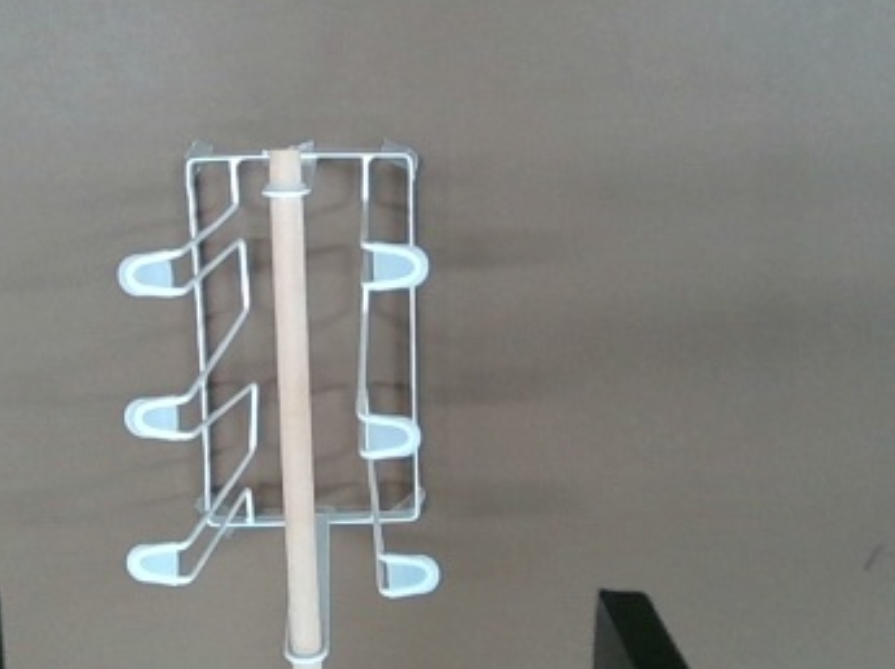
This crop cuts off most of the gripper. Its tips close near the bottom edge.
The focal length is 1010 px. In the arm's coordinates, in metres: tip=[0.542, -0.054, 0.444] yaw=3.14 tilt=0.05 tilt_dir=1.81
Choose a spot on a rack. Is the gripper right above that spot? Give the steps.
Rack: pixel (390, 439)
Going straight down, the gripper lands at: (335, 271)
Offset right in the image ~ 0.026 m
Offset up in the image ~ -0.058 m
Image right, in the arm's axes = (cos(yaw), sin(yaw)) = (cos(3.14), sin(3.14)) = (-1.000, 0.002)
Image up, in the arm's axes = (-sin(yaw), cos(yaw)) = (-0.002, -1.000)
Move = offset right * image right + offset up * image up = 0.026 * (-1.000, 0.002) + (-0.058) * (-0.002, -1.000) = (-0.026, 0.058) m
New position = tip + move = (0.542, -0.054) + (-0.026, 0.058) = (0.516, 0.004) m
Distance to move = sqrt((-0.026)**2 + 0.058**2) = 0.064 m
Lined up (within 0.02 m)? 0.064 >= 0.02, so no
